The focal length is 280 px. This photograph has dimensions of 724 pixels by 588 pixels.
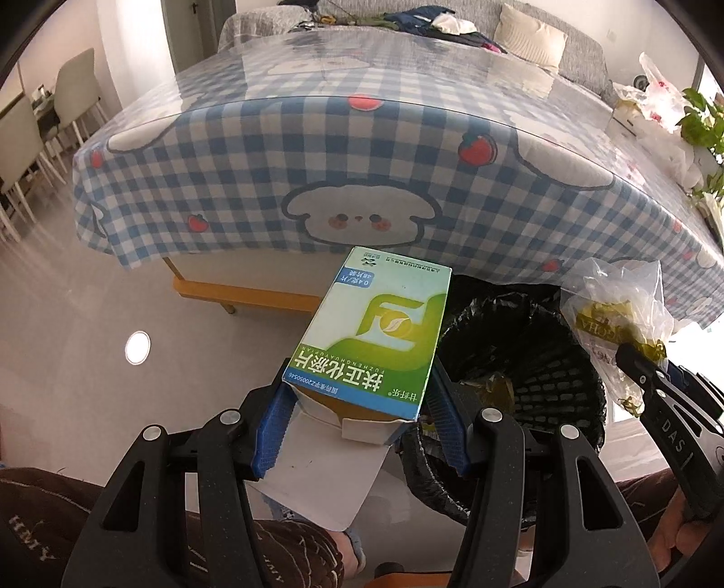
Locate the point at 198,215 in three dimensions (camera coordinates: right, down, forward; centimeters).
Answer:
(-15.2, -7.7, 22.4)

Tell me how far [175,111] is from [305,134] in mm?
125

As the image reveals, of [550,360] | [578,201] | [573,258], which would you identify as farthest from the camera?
[550,360]

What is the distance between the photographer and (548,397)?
0.34 m

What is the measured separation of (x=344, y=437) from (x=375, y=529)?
435 millimetres

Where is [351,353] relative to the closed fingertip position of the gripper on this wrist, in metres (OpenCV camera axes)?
(-0.003, -0.015, -0.035)

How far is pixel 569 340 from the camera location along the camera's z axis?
29.3cm

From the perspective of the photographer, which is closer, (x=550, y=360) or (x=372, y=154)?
(x=372, y=154)

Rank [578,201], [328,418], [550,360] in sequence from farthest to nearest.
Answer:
1. [550,360]
2. [578,201]
3. [328,418]

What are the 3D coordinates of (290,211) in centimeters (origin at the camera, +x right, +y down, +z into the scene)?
(-5.8, -7.2, 22.2)

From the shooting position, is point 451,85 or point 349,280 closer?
point 349,280

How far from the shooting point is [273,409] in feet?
0.28

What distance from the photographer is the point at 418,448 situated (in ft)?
0.74

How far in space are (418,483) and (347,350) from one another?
0.662 feet

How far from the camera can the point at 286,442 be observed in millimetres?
117

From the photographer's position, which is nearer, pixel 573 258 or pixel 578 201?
pixel 578 201

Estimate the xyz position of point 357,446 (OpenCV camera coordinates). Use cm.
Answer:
(-0.1, 6.8, 11.5)

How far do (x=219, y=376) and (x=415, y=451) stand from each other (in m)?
0.44

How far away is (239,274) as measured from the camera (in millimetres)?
385

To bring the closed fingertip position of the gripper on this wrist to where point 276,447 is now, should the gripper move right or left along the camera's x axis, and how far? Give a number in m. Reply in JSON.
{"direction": "left", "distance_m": 0.029}

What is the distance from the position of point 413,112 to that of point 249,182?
13.2 cm

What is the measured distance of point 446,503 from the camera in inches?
7.71

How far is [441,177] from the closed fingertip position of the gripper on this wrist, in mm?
140

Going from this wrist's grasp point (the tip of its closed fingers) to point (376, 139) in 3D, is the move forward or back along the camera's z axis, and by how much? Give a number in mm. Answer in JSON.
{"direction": "forward", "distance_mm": 27}

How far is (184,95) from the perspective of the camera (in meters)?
0.18

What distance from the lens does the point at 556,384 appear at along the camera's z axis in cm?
32.2

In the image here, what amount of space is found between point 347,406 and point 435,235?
18.1 centimetres
